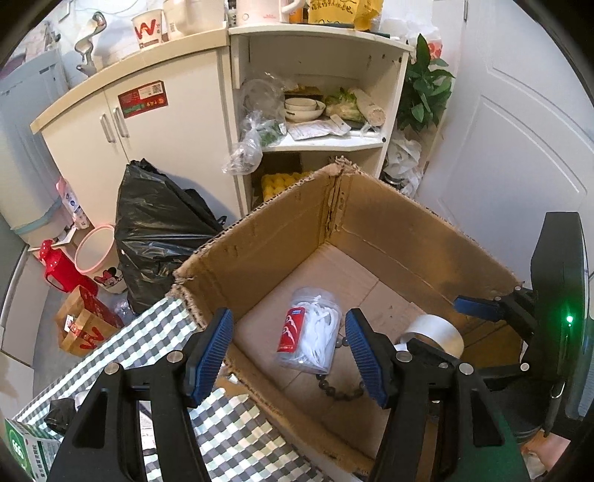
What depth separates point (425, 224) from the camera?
21.7cm

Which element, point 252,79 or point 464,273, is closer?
point 464,273

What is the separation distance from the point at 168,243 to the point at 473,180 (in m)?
1.07

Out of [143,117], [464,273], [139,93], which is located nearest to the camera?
[464,273]

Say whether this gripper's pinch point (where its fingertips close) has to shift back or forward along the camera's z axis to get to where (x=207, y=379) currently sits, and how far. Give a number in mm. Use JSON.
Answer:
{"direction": "back", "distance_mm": 59}

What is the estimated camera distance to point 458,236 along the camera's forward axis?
192mm

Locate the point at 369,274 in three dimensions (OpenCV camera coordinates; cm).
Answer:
(12.1, 3.0, 32.7)

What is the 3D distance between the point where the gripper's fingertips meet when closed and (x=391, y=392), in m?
0.08

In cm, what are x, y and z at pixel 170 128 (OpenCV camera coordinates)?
(-32.1, -34.2, 49.3)

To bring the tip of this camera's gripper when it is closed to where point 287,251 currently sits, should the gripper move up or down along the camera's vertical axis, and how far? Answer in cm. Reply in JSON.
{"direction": "up", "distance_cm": 3.8}

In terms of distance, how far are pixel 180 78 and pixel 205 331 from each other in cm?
59.1

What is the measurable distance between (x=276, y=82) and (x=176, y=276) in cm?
66.1

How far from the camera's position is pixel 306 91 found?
719mm

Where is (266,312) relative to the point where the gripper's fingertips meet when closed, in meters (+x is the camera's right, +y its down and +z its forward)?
(-0.029, 0.042, 0.162)

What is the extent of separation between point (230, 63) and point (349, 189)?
460 millimetres

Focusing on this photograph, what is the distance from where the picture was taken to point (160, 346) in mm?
216

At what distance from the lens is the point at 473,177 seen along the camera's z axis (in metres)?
0.60

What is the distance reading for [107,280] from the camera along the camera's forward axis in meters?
0.70

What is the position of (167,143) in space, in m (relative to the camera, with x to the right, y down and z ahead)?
(-0.342, -0.314, 0.529)

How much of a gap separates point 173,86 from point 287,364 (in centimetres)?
63.1

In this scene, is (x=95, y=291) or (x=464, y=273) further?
(x=95, y=291)

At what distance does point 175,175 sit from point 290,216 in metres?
0.56

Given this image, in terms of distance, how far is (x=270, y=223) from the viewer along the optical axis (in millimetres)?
216

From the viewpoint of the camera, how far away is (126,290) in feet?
2.60

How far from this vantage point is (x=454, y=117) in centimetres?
60.6

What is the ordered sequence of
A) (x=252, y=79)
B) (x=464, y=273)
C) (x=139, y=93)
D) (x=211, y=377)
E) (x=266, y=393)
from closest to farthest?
(x=211, y=377) < (x=266, y=393) < (x=464, y=273) < (x=139, y=93) < (x=252, y=79)
